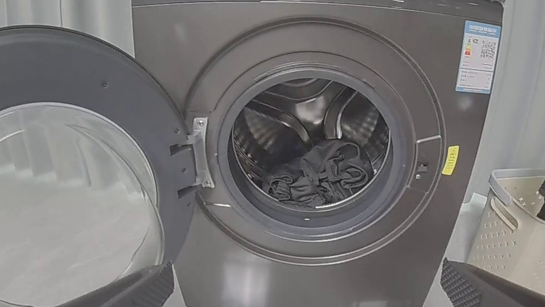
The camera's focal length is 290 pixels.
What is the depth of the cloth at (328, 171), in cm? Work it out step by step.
Physical span ≈ 22.1 cm
Endpoints: (279, 200), (364, 152)
Span in the image = √((364 - 279)² + (200 - 152)²) = 98 px
Depth = focal length × physical span / span in the image = 290 × 22.1 / 98 = 65.4 cm
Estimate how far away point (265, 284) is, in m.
0.574
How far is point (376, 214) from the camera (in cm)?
50.6
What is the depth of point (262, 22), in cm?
40.1
